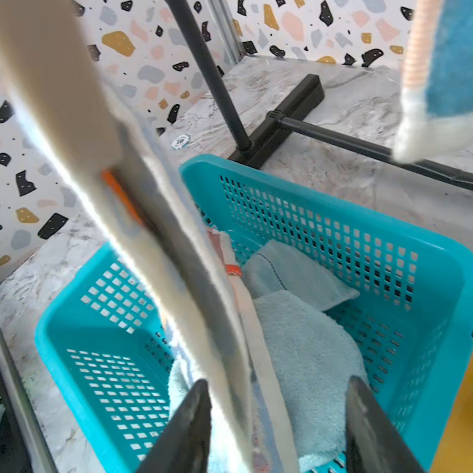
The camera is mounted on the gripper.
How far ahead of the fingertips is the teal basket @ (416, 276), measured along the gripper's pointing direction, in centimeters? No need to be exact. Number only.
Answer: 16
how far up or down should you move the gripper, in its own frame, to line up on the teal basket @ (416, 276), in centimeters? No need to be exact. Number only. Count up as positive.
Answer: -8
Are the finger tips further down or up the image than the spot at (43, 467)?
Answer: up
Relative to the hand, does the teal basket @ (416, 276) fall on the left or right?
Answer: right
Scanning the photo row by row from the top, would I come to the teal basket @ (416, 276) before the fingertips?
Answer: yes
